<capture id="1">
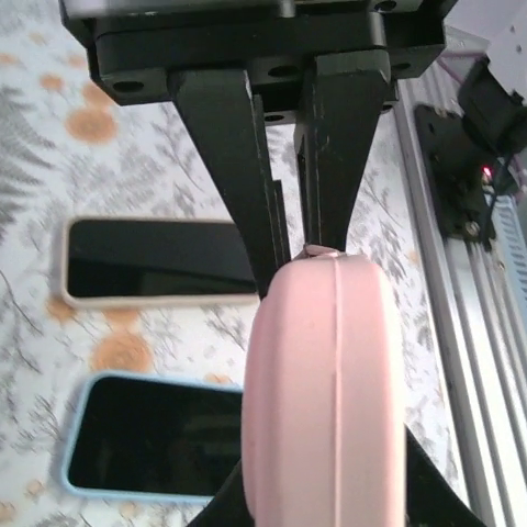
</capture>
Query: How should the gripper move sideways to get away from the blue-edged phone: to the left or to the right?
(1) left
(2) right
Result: (2)
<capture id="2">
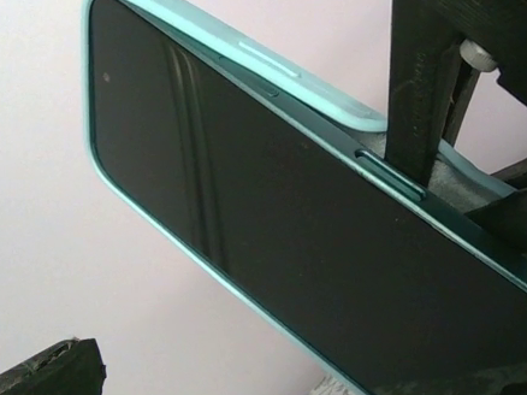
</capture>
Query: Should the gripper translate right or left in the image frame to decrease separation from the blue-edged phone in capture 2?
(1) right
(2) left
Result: (1)
